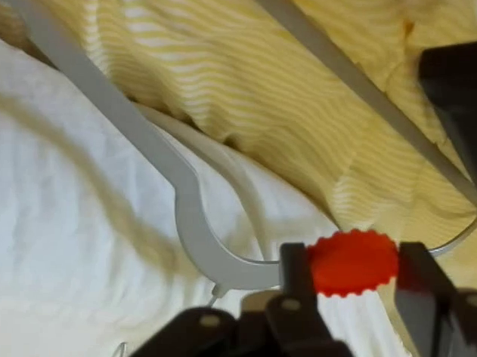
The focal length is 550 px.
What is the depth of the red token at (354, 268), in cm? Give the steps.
Real size ≈ 1.9 cm
Endpoints: (348, 232), (359, 294)
Size in the image = √((359 − 348)² + (294 − 232)²) = 63 px
Depth = focal length × real size / size in the image = 550 × 1.9 / 63 = 16.6 cm
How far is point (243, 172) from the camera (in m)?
0.36
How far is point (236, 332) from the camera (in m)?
0.12
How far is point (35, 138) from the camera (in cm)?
24.2
